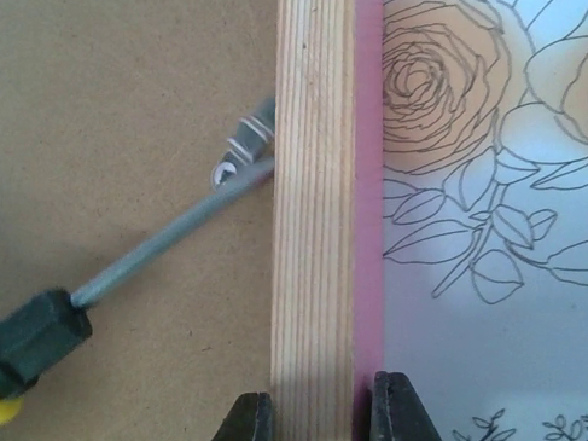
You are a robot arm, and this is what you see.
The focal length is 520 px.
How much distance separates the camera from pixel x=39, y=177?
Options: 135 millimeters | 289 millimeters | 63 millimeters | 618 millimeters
135 millimeters
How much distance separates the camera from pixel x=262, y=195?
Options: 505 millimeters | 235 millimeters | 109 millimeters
109 millimeters
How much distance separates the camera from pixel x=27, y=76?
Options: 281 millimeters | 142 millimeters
142 millimeters
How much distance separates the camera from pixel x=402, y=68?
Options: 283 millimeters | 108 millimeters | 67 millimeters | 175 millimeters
108 millimeters
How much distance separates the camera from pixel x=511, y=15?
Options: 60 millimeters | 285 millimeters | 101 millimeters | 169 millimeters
101 millimeters
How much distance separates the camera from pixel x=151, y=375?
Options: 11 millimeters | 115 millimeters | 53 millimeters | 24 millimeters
115 millimeters
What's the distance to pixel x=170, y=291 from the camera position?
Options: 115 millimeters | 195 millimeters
115 millimeters
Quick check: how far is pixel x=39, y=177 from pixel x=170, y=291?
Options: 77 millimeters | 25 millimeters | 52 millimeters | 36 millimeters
52 millimeters
